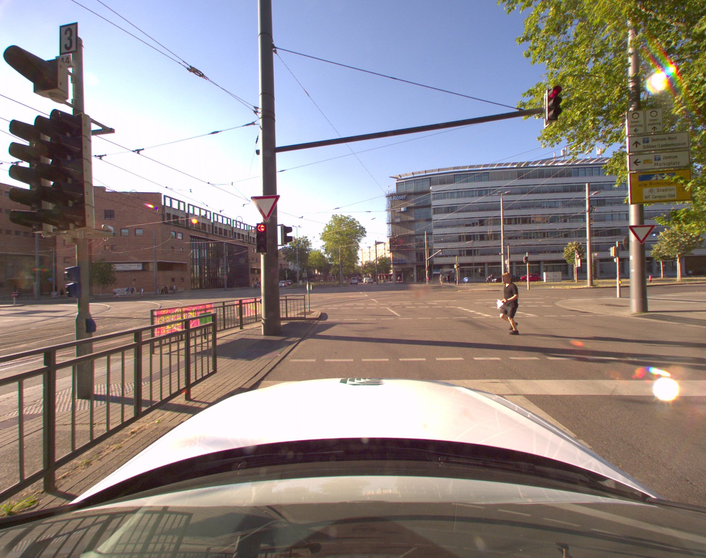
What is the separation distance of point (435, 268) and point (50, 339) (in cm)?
6077

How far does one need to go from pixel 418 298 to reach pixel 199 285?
60577 millimetres

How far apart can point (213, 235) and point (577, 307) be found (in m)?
77.1

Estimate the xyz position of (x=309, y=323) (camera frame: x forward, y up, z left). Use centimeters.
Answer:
(941, -161, 174)

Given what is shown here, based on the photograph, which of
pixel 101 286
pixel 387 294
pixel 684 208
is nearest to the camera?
pixel 684 208

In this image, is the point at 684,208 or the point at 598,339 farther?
the point at 684,208

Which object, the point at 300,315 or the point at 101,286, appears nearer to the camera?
the point at 300,315

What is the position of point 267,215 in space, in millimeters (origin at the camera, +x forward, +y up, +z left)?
(7490, 1730, 2559)

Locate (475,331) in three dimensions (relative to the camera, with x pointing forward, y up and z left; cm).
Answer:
(749, -151, -333)

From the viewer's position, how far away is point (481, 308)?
12943 mm

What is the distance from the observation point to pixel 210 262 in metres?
65.2

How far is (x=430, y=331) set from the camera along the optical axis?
7.55 meters

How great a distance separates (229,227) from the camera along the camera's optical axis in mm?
75894

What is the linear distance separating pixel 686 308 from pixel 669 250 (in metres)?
25.1

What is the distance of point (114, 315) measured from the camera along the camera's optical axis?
14.8 meters

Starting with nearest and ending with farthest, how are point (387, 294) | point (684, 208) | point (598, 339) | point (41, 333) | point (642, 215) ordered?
point (598, 339) → point (41, 333) → point (684, 208) → point (387, 294) → point (642, 215)

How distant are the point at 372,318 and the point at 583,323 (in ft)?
22.5

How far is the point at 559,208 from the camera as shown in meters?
57.2

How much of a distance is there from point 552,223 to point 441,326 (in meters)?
64.2

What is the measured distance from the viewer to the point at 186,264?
59.8 m

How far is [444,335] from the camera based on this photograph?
692 centimetres

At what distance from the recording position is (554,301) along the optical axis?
1546 cm

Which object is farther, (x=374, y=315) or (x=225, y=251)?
(x=225, y=251)
